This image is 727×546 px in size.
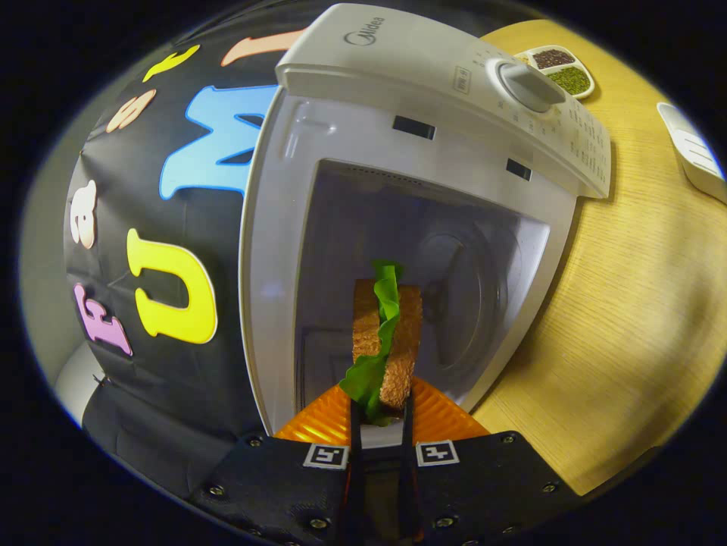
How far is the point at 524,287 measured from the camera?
175 mm

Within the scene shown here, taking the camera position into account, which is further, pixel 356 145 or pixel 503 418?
pixel 503 418

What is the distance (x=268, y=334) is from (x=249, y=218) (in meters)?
0.07

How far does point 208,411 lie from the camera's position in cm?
56.0

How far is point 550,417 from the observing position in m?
0.14

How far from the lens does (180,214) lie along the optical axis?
40.6cm

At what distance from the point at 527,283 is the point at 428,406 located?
0.482ft

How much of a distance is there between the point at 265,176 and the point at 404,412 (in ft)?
0.46

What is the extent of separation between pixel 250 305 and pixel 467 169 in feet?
0.47

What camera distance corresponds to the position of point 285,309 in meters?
0.12

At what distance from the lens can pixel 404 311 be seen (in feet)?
0.42

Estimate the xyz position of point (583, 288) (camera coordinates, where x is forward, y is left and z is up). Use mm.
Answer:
(147, -193, -14)

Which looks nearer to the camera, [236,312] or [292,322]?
[292,322]

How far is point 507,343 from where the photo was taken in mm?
191

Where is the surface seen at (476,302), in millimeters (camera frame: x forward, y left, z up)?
(227, -115, -34)

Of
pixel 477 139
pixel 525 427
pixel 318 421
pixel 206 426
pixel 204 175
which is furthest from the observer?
pixel 206 426

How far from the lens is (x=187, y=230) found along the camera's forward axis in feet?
1.38

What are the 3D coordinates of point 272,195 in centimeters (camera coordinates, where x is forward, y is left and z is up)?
(9.6, 4.0, 3.8)

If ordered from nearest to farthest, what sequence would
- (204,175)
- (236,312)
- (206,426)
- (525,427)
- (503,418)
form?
(525,427) < (503,418) < (204,175) < (236,312) < (206,426)

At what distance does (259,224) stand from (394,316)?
82mm

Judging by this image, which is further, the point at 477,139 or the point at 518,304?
the point at 518,304

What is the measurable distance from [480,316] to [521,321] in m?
0.05

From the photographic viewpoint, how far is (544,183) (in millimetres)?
128
